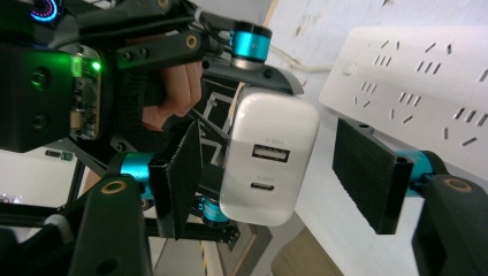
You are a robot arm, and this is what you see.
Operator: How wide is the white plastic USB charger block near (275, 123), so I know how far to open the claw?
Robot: around 2.7cm
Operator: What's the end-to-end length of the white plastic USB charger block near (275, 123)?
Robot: around 4.9cm
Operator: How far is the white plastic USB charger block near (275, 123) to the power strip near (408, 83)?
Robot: around 16.5cm
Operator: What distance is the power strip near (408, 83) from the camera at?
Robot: around 19.1cm
